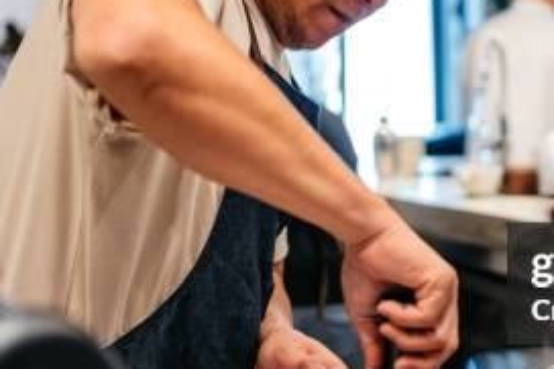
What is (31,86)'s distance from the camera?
1.44 meters

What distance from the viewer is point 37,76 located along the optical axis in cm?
143

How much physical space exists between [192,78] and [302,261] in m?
2.94

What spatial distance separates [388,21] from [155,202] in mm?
5569

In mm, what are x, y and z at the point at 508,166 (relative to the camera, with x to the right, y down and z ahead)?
(864, -68, 3815)

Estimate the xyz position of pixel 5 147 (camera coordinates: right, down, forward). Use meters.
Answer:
(-0.37, -0.05, 1.48)

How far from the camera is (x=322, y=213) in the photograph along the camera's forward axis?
3.52 feet

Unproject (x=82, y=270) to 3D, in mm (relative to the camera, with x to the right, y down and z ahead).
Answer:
(-266, 117, 1477)

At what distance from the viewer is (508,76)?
4118 mm

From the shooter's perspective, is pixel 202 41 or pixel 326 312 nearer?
pixel 202 41

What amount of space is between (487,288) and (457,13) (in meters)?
3.74

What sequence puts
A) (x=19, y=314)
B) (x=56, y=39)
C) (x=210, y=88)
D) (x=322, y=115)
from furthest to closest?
(x=322, y=115) > (x=56, y=39) > (x=210, y=88) > (x=19, y=314)

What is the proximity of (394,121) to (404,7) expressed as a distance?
774mm

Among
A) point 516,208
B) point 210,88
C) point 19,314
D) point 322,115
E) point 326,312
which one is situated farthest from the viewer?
point 326,312

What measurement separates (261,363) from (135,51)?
0.78 meters

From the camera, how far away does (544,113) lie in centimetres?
402

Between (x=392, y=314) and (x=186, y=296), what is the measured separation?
48 cm

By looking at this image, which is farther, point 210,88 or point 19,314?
point 210,88

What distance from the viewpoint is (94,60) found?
110cm

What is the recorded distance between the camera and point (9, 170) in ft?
4.83

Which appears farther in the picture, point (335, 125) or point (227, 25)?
point (335, 125)

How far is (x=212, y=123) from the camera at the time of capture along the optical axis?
106 centimetres

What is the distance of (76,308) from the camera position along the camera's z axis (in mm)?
1496
